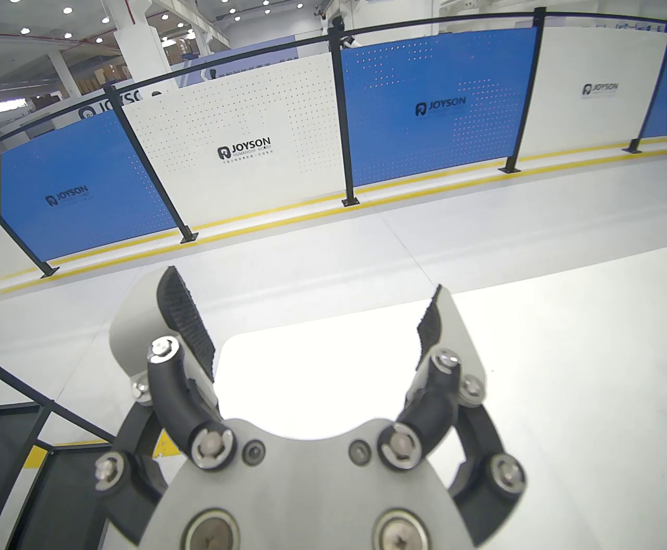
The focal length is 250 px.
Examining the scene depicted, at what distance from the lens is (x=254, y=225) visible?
2.082 meters

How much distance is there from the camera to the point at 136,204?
199.8 cm

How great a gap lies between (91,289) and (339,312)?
2.008 m

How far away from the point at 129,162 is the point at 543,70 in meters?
3.182

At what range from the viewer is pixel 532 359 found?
0.347 meters

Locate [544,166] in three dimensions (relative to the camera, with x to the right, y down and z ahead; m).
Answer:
(1.963, -0.955, 2.002)

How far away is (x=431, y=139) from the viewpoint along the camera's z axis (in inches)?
75.30

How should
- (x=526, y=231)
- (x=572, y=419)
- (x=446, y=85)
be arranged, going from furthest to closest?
(x=446, y=85) > (x=526, y=231) > (x=572, y=419)

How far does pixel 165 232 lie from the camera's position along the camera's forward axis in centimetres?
226.8

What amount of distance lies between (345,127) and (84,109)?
1.865 meters

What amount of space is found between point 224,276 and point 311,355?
4.651ft

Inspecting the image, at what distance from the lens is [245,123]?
1.713 metres

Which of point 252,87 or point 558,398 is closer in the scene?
point 558,398

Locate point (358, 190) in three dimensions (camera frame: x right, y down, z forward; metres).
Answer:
(0.366, -0.751, 2.126)

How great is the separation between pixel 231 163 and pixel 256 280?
3.168 feet

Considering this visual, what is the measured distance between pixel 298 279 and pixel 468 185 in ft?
5.226

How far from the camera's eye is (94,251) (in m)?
2.284

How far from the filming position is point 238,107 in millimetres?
1645

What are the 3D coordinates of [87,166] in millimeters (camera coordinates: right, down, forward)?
(-1716, -840, 1759)

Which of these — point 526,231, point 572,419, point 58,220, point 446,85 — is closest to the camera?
point 572,419

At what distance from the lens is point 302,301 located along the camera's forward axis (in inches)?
54.96

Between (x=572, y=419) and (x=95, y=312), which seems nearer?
(x=572, y=419)

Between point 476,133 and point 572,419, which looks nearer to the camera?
point 572,419
